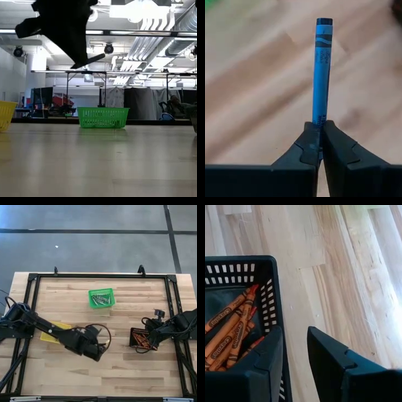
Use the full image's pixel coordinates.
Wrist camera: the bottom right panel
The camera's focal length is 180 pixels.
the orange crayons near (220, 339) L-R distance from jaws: 0.076 m left
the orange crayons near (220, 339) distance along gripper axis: 0.069 m
